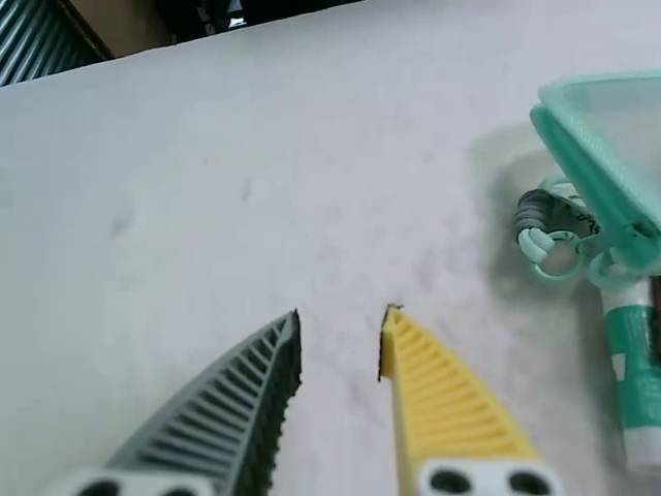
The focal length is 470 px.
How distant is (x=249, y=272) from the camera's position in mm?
256

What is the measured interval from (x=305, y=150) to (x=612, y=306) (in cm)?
19.8

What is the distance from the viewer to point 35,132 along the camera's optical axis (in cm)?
38.2

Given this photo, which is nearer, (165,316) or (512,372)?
(512,372)

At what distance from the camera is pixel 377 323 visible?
0.223 metres

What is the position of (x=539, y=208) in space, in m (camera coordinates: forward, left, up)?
(0.227, -0.101, 0.020)

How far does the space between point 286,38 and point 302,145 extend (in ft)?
0.465

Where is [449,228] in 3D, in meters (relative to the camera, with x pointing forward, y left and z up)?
(0.249, -0.063, 0.011)

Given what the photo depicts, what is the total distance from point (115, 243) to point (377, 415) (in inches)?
7.61

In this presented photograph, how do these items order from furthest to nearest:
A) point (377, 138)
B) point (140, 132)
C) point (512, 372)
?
1. point (140, 132)
2. point (377, 138)
3. point (512, 372)

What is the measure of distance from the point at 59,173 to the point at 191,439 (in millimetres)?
323

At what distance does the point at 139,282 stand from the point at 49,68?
0.768 metres

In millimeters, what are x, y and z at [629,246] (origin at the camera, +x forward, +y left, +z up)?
(182, -115, 1)

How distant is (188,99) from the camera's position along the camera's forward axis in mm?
371

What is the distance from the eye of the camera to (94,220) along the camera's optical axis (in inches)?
12.00

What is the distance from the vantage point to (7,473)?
21.1 centimetres

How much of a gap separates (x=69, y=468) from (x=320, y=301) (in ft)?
0.443

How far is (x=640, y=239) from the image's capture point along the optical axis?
178 millimetres

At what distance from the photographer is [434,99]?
31.7 centimetres

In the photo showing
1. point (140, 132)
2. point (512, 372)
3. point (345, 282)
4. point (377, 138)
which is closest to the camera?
point (512, 372)

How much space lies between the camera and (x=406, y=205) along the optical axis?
26.5 centimetres

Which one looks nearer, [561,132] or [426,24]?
[561,132]

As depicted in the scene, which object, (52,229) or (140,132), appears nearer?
(52,229)
